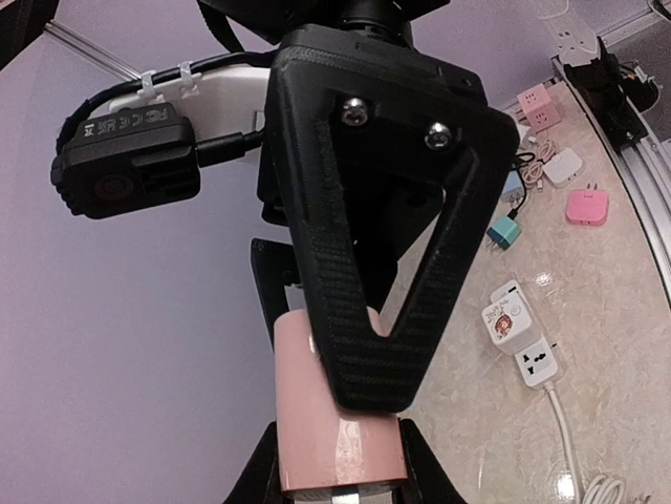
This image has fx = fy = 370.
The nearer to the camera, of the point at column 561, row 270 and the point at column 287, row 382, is the point at column 287, row 382.
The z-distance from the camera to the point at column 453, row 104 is 8 centimeters.
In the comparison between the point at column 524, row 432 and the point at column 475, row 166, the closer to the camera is the point at column 475, row 166.
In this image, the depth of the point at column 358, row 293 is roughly 7 centimeters.
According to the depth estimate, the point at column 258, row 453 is 8 centimeters from the camera.
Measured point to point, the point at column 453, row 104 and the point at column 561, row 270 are 50 centimeters apart.
